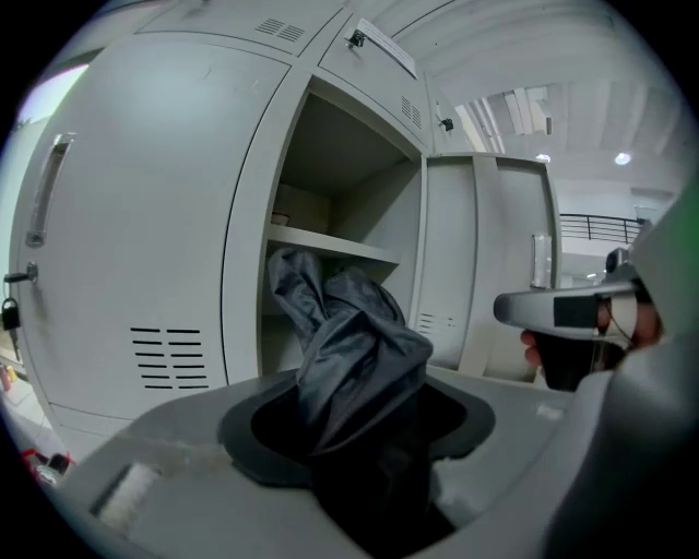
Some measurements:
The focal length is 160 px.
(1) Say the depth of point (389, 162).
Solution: ~31.1 cm
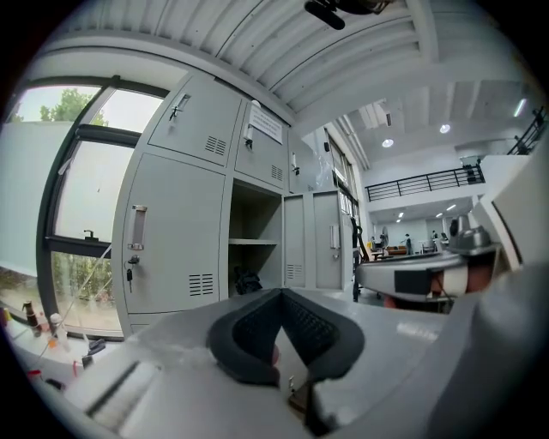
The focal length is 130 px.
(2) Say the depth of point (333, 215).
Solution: ~49.2 cm
